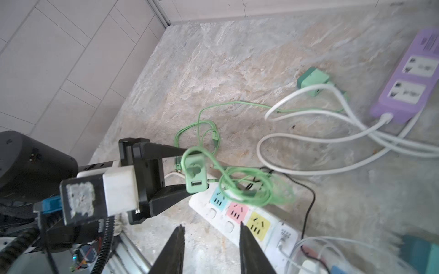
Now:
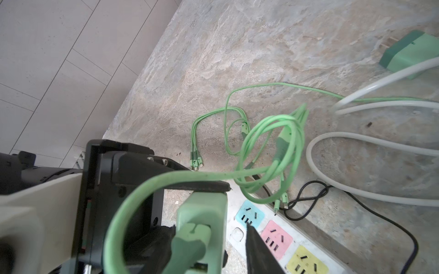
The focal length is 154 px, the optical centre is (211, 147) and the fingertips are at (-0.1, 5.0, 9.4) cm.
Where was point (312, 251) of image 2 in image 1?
[260, 213]
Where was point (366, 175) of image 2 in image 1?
[293, 159]
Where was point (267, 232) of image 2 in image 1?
[232, 207]
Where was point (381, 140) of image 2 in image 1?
[300, 136]
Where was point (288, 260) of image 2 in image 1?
[246, 223]
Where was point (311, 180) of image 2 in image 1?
[261, 167]
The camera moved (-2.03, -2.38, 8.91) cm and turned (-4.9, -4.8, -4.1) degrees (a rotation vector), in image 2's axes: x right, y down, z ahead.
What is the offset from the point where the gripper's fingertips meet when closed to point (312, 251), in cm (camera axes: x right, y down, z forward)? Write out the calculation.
Match in image 1: (260, 213)
Lens distortion: small
With the camera's turn undone = (260, 213) rotated by (4.9, 4.8, 4.1) degrees = (268, 203)
Disparity in y = 203 - 251 = -48 px
Pixels from centre = 203 - 147 = 56 px
Depth = (focal length * move down - pixels from centre * move ahead) / disparity = (154 * (-2.38) - 56 * 8.91) / (-48) = (-366.52 - 498.96) / (-48) = -865.48 / (-48) = 18.0 cm
Right of the camera ≈ 11.9 cm
Down from the camera ≈ 11.3 cm
From the fingertips = (right, down, depth) - fingertips = (11.9, 11.3, 18.0) - (-0.1, 5.0, 9.4) = (12.0, 6.3, 8.6) cm
Between the fingers? no
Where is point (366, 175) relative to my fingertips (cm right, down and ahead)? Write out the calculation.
Match in image 1: (293, 159)
Lens distortion: small
With the camera's turn undone = (293, 159) rotated by (4.9, 4.8, 4.1) degrees = (309, 153)
Disparity in x = 309 - 366 = -57 px
Pixels from centre = 309 - 211 = 98 px
Depth = (focal length * move right - pixels from centre * move ahead) / disparity = (154 * (-2.03) - 98 * 8.91) / (-57) = (-312.62 - 873.18) / (-57) = -1185.8 / (-57) = 20.8 cm
Right of the camera ≈ 21.0 cm
Down from the camera ≈ 3.4 cm
From the fingertips = (right, down, depth) - fingertips = (21.0, 3.4, 20.8) - (-0.1, 5.0, 9.4) = (21.1, -1.6, 11.4) cm
Between the fingers? no
